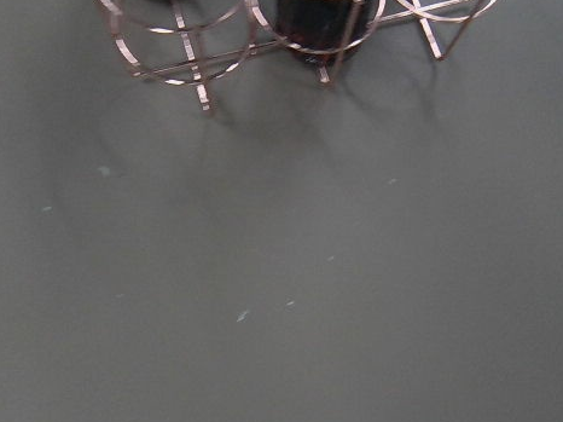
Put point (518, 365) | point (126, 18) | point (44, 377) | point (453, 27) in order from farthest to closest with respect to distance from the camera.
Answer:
point (453, 27) → point (126, 18) → point (518, 365) → point (44, 377)

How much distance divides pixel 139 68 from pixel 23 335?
7.51 inches

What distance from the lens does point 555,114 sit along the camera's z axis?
0.422 metres

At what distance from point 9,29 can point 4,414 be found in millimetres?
253

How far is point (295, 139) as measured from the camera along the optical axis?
0.394m

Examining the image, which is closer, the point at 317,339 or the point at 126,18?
the point at 317,339

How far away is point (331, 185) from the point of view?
15.30 inches

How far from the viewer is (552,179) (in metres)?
0.408

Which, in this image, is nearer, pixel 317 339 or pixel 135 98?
pixel 317 339

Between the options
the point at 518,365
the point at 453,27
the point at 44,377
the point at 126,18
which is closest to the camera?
the point at 44,377

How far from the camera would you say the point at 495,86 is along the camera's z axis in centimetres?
42.2

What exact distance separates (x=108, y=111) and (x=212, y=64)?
7.9cm

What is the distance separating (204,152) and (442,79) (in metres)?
0.184

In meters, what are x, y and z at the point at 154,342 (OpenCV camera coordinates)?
(-0.080, 0.083, 0.350)

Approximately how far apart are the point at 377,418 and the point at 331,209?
0.459 ft

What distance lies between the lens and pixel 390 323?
0.369m

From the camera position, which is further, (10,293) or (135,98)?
(135,98)

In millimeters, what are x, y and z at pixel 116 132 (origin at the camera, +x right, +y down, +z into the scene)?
(-111, -53, 381)

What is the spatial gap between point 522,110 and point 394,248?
14.7 centimetres

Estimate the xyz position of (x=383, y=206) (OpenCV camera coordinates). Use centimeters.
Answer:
(7.1, -0.3, 38.9)

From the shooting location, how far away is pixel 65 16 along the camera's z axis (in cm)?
39.8

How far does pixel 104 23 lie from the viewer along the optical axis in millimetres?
401

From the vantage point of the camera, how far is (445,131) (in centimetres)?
40.8
